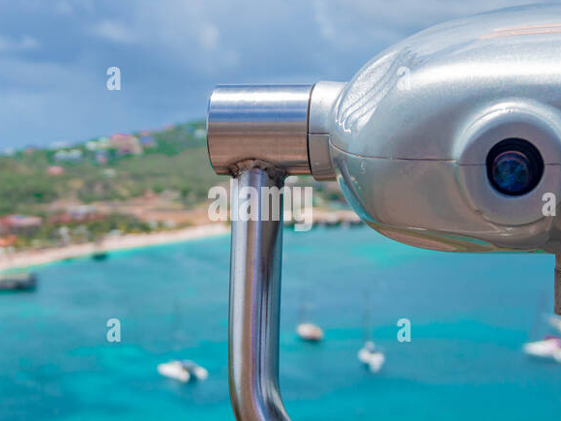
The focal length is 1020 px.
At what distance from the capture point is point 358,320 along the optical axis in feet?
118

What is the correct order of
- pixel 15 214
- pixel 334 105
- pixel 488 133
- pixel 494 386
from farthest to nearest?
pixel 15 214, pixel 494 386, pixel 334 105, pixel 488 133

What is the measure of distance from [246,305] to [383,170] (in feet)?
0.61

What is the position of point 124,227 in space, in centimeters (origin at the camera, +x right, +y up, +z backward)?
(-620, -69, -4045)

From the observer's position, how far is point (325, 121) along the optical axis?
77cm

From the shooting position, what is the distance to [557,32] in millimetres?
658

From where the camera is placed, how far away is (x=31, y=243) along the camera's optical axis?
3930 cm

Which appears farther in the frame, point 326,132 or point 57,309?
point 57,309

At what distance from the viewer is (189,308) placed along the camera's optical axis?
126ft

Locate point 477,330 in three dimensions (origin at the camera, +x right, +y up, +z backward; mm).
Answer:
(7066, -4312, -36694)

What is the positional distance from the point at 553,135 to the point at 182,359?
33.4 metres

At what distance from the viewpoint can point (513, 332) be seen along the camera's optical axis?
118ft

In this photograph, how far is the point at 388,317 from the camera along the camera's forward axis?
35.1 m

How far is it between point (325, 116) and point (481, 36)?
0.47 feet

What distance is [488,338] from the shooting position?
3541cm

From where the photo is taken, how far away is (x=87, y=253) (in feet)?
135

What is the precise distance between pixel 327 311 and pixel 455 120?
37.0 meters

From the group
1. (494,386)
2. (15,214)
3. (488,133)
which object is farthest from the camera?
(15,214)

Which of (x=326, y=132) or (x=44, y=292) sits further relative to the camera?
(x=44, y=292)

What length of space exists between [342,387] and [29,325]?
13.6 m

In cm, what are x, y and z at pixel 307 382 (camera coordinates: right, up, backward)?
(83, -536, -3166)

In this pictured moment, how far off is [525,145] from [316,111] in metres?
0.20

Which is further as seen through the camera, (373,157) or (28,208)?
(28,208)
